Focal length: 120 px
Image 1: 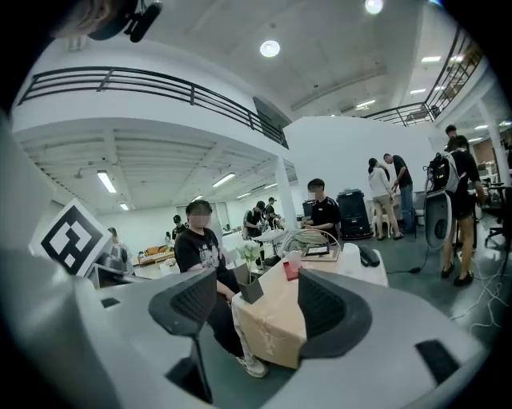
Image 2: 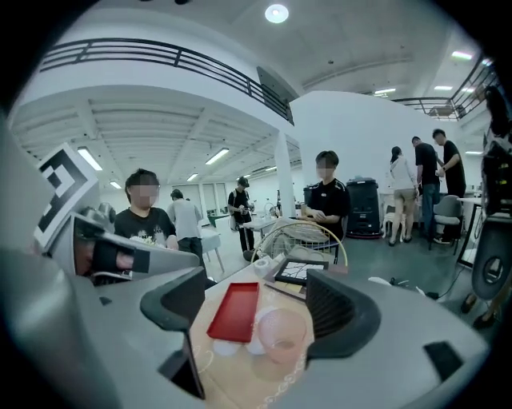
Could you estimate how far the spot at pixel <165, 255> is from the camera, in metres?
0.1 m.
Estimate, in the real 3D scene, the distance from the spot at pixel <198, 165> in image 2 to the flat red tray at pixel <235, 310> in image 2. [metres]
4.2 m.
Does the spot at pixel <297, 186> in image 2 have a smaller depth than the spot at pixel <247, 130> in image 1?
No.
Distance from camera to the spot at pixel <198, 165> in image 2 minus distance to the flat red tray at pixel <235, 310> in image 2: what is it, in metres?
3.4 m.
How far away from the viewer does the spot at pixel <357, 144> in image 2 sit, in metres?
1.8 m.
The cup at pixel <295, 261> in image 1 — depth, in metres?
0.6 m.
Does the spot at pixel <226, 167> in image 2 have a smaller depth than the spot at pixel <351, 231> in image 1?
No.
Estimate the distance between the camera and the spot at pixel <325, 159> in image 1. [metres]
2.7 m.
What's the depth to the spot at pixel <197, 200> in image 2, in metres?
4.8 m.
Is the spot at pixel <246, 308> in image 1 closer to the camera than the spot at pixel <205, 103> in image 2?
Yes.
